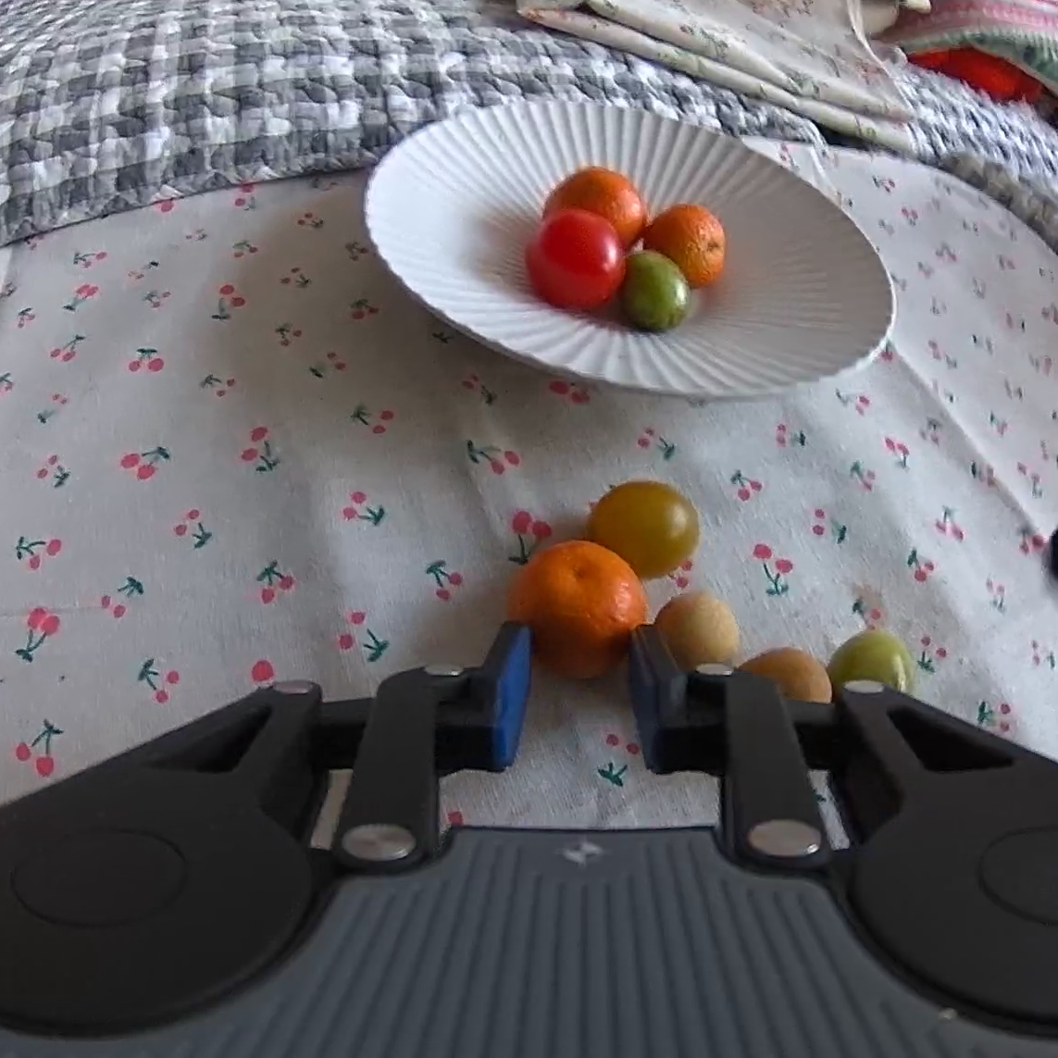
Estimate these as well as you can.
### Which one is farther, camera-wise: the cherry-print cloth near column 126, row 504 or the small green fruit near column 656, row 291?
the small green fruit

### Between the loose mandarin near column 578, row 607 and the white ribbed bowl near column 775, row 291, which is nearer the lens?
the loose mandarin

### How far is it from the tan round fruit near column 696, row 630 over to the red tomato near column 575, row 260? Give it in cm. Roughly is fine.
about 14 cm

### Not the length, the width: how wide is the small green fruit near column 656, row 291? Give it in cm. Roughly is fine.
about 3 cm

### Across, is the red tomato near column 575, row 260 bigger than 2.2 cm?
yes

